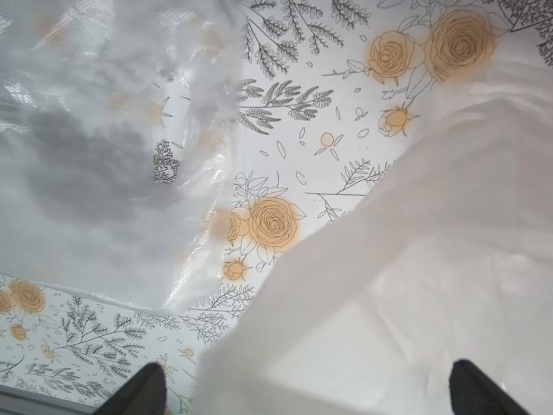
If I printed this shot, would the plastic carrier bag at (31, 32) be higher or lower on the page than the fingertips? higher
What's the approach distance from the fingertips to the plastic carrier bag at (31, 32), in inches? 8.0
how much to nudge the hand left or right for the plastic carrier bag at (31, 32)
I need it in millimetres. 205 to the left
